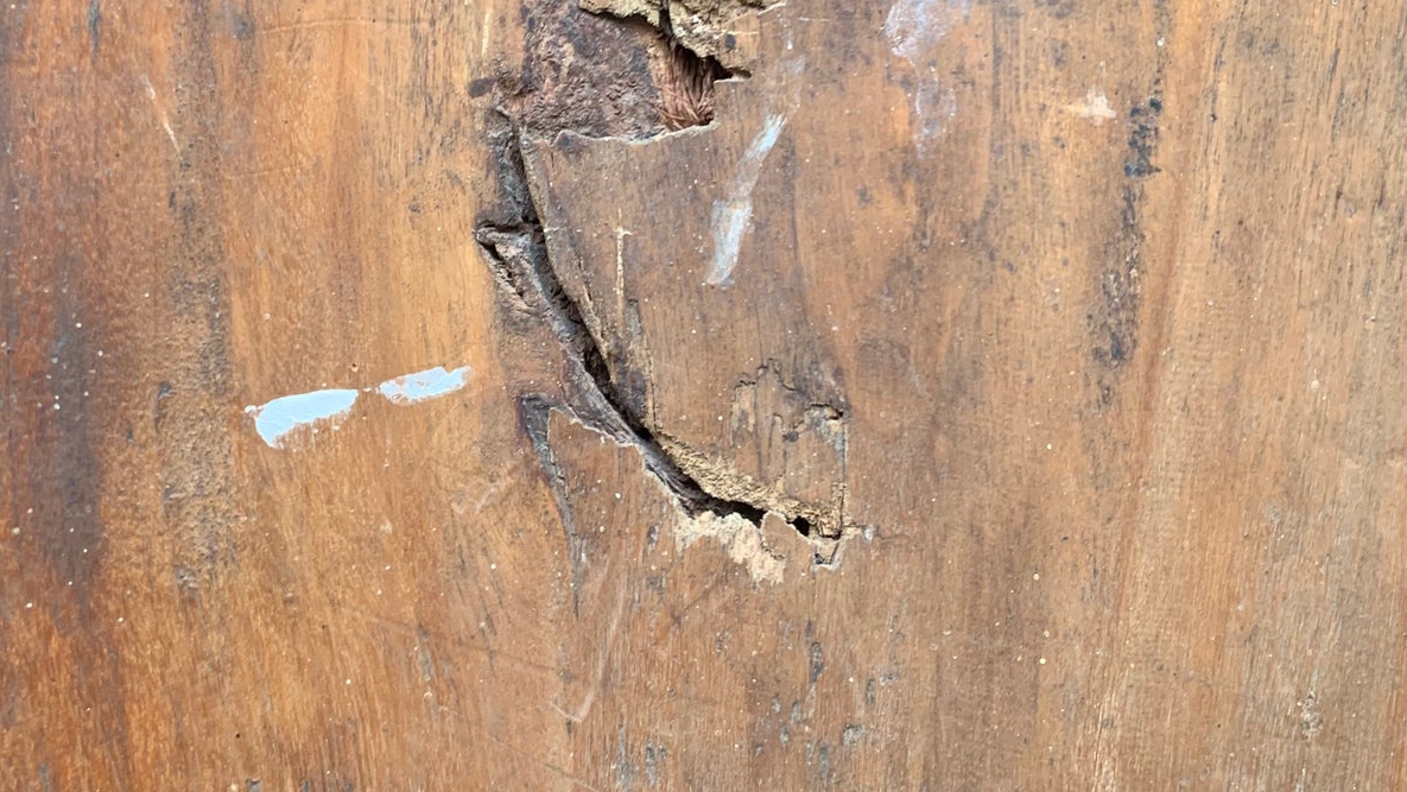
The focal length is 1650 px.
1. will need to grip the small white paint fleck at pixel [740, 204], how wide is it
roughly 9 millimeters
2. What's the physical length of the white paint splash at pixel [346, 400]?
My estimate is 48 millimeters.
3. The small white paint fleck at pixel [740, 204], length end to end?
40 millimeters end to end.
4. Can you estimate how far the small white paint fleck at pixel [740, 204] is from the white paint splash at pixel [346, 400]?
Around 95 millimeters, point to point.
